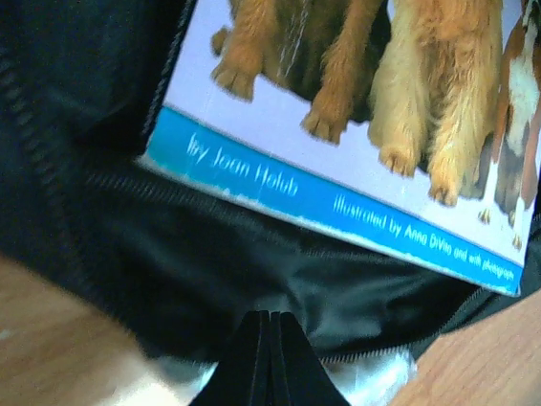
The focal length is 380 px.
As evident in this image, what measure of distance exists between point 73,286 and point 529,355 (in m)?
0.29

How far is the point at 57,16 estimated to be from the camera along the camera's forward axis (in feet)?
0.24

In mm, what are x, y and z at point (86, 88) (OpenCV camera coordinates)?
(-38, -23, 76)

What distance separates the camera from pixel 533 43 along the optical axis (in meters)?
0.15

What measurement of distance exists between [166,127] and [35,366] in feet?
0.24

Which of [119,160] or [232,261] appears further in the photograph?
[232,261]

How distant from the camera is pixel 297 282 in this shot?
120mm

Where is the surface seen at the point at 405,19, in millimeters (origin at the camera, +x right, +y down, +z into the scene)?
(42, -57, 116)

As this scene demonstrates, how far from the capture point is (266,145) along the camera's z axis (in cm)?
8.7

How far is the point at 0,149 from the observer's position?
2.71 inches

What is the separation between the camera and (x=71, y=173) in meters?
0.07

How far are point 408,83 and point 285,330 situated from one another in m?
0.08

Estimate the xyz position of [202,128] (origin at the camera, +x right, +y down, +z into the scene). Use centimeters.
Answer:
(-1.4, -1.6, 7.8)

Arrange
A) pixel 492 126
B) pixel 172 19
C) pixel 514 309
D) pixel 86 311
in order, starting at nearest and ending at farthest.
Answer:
pixel 172 19 < pixel 86 311 < pixel 492 126 < pixel 514 309

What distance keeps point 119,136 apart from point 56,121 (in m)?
0.01

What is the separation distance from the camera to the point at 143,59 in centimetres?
7.8

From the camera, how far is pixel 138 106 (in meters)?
0.08

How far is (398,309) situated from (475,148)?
66mm

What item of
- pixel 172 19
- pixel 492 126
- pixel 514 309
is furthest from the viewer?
pixel 514 309

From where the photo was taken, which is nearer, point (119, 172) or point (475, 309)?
point (119, 172)

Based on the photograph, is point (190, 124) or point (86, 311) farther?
point (86, 311)

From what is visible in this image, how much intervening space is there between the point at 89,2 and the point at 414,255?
10.6cm

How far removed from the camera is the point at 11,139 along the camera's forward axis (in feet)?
0.23
